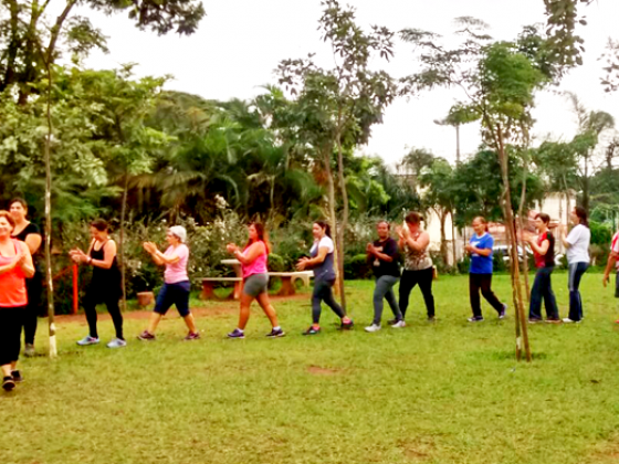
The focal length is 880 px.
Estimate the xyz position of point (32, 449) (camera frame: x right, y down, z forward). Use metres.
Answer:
(-1.87, 1.47, 6.04)

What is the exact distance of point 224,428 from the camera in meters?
6.43

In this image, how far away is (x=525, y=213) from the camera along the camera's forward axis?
3492 cm

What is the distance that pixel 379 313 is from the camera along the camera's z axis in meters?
11.7

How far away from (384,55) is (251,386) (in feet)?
21.7

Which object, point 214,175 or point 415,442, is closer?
point 415,442

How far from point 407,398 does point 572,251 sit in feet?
18.1

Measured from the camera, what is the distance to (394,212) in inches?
1357

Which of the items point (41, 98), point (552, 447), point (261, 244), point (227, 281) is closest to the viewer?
point (552, 447)

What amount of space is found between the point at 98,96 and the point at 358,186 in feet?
53.0

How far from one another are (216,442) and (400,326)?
6.33 metres

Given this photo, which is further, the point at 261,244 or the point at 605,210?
the point at 605,210

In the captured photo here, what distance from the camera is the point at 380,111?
44.1ft

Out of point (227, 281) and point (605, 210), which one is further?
point (605, 210)

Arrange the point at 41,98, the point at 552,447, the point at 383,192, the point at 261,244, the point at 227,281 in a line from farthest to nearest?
1. the point at 383,192
2. the point at 227,281
3. the point at 41,98
4. the point at 261,244
5. the point at 552,447

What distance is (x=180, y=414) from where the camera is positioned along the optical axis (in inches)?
272

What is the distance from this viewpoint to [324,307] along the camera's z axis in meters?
15.6

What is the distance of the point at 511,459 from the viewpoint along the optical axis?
539 cm

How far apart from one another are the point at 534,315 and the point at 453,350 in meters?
2.97

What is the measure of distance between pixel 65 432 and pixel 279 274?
1204 centimetres

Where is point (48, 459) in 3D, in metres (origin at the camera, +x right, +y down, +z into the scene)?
(-1.69, 1.47, 5.78)

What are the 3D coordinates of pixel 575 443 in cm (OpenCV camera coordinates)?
(175, 139, 569)

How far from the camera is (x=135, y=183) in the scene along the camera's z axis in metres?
26.3
